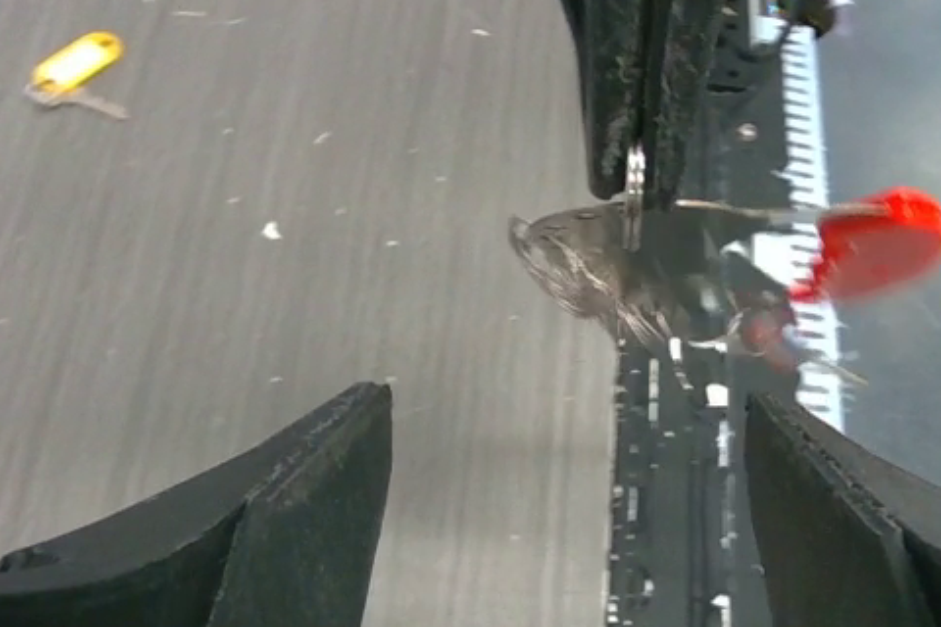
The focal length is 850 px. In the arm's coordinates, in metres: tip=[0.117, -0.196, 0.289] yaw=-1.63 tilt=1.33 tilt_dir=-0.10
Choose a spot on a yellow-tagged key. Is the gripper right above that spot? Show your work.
Yellow-tagged key: pixel (91, 51)
Where the gripper would land: (472, 593)
Gap right in the picture ≈ -0.228 m
Gap up in the picture ≈ 0.280 m
Picture right, in the arm's axes = (cos(yaw), sin(yaw)) = (cos(-1.63), sin(-1.63)) = (-0.059, -0.998)
Picture up, in the arm's axes = (-sin(yaw), cos(yaw)) = (0.998, -0.059)
Move = gap right × picture right + gap up × picture up = -0.228 × (-0.059, -0.998) + 0.280 × (0.998, -0.059) = (0.293, 0.211) m
Goal = tip + move = (0.117, -0.196) + (0.293, 0.211) = (0.410, 0.015) m
Length of the move = √(0.293² + 0.211²) = 0.361 m
Lined up (within 0.02 m)? 0.361 ≥ 0.02, so no
